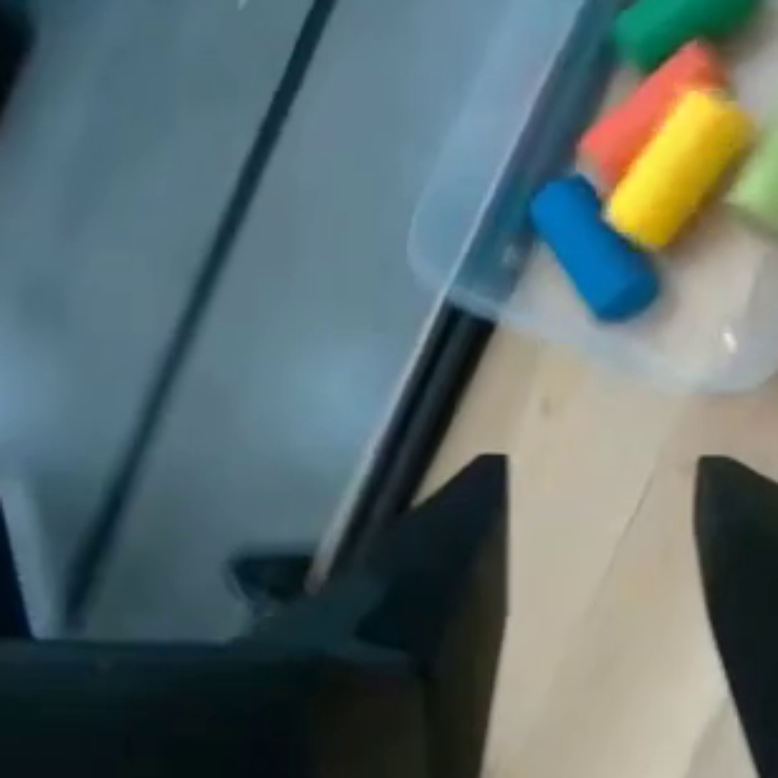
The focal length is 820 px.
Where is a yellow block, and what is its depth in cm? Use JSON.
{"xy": [706, 132], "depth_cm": 31.3}
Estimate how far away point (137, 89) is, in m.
2.124
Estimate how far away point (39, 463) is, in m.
2.040
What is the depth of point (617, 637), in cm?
33.1
